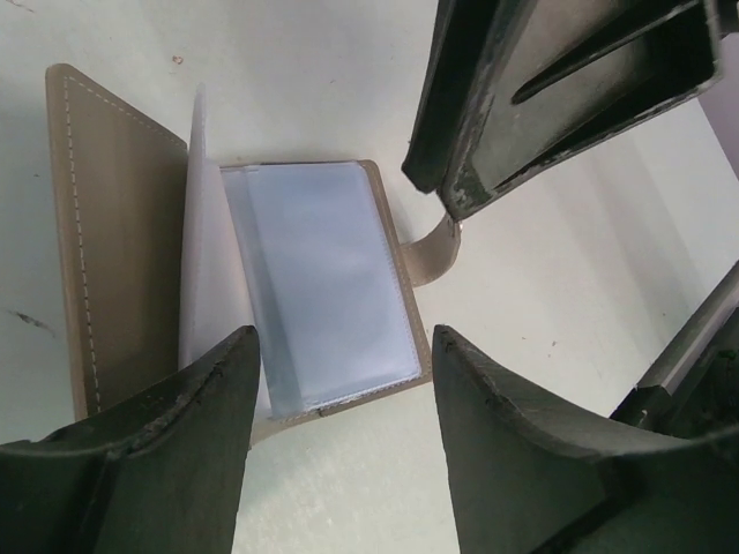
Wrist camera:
the point at (296, 290) vs the point at (117, 438) farther: The point at (296, 290)
range the point at (117, 438) to the point at (296, 290): 131 mm
3D distance between the point at (485, 376) and the point at (282, 43): 193 mm
the point at (282, 43) camera distance: 230 mm
